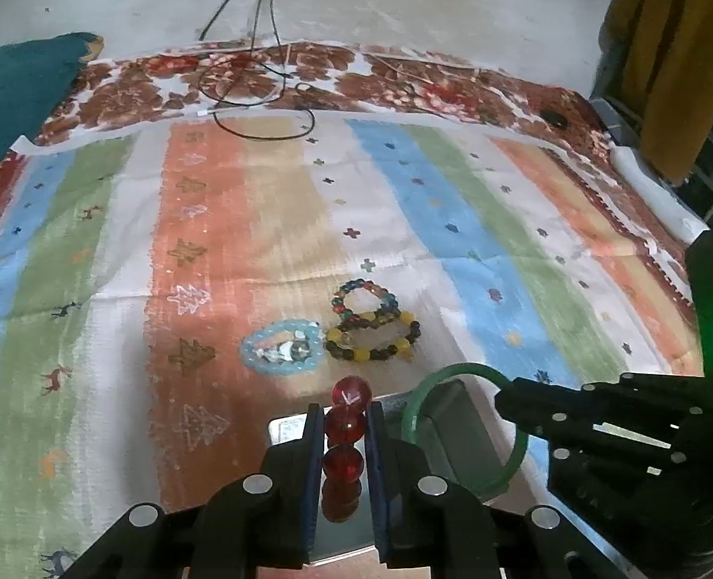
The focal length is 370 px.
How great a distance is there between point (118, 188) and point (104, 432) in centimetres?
34.7

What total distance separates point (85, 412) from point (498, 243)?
1.694ft

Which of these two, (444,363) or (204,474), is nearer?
(204,474)

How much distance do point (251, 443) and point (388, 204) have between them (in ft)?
1.166

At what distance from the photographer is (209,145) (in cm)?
52.2

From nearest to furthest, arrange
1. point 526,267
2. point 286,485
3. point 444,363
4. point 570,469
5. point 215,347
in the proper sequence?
point 286,485 < point 570,469 < point 215,347 < point 444,363 < point 526,267

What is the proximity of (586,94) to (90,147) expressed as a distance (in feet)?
5.187

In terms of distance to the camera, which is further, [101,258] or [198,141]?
[198,141]

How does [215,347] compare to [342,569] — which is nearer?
[342,569]

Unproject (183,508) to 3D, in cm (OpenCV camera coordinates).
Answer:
(-11.9, 14.8, 20.1)

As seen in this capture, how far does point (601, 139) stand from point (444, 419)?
1.163 m

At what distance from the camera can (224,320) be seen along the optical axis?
0.324 metres

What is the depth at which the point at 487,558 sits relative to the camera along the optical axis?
5.1 centimetres

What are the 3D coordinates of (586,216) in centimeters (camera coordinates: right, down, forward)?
(46.8, -16.0, 64.1)

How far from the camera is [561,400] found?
0.508 ft

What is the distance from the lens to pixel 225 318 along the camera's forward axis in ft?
1.069

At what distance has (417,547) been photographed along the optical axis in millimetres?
60

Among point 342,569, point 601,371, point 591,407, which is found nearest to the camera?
point 591,407

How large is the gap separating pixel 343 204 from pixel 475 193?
238mm

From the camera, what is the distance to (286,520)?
6.5 cm

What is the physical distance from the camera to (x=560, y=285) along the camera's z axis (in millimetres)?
463

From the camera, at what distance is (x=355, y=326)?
13.82 inches

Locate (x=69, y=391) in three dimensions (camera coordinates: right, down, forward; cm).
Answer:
(-24.8, 8.1, 24.0)
